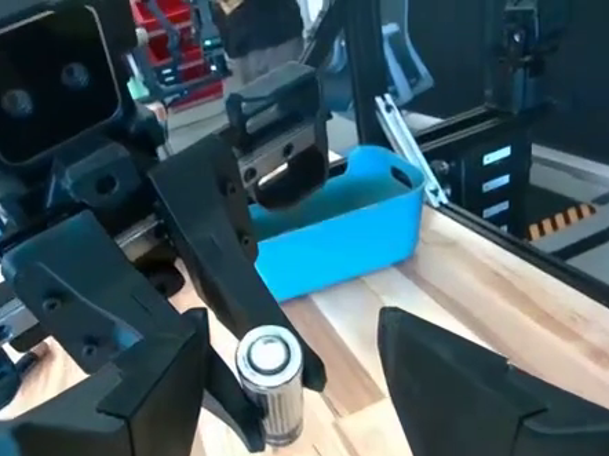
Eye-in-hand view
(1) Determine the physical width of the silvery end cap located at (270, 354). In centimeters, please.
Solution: 1.5 centimeters
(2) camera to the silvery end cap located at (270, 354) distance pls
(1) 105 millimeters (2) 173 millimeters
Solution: 1
